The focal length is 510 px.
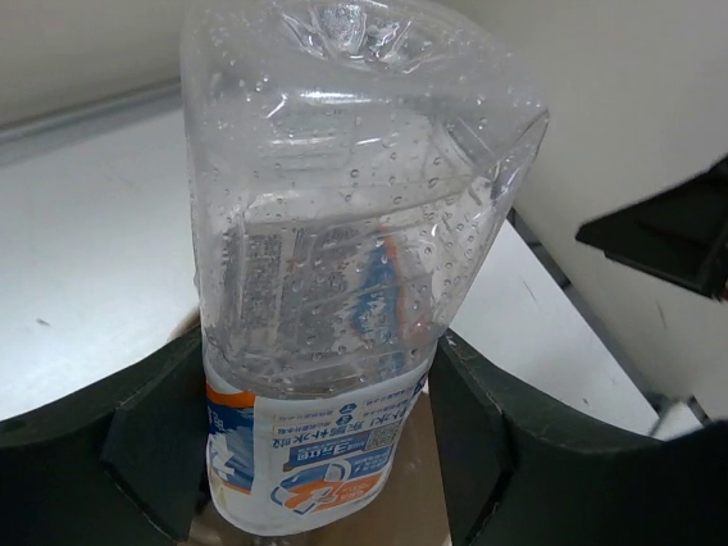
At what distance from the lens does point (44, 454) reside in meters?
0.060

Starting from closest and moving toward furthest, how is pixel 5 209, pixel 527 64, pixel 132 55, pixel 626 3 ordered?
1. pixel 5 209
2. pixel 132 55
3. pixel 626 3
4. pixel 527 64

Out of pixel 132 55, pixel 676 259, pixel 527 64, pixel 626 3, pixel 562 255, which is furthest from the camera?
pixel 562 255

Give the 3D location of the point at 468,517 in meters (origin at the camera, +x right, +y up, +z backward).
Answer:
(0.021, -0.049, -0.100)

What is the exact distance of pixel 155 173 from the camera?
1.839ft

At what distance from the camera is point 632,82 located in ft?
2.100

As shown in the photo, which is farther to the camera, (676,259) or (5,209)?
(5,209)

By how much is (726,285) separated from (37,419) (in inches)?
13.19

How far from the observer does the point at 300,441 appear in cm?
11.8

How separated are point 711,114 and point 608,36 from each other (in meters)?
0.154

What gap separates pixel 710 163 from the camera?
619 mm

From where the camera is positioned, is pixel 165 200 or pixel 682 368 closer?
pixel 165 200

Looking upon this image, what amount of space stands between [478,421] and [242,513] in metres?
0.081

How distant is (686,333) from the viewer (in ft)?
2.399

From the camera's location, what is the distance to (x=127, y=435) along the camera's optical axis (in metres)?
0.083

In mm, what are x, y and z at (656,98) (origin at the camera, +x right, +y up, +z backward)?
(358, 214, -629)

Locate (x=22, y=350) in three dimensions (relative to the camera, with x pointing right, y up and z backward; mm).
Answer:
(-310, -70, -439)

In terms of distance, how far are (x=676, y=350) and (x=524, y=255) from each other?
0.264 metres

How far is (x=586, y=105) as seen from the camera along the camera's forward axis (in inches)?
27.25

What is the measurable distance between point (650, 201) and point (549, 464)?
30.4 cm

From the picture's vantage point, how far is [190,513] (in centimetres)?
11.8

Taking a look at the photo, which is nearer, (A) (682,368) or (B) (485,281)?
(B) (485,281)

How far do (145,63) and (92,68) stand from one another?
0.201 ft
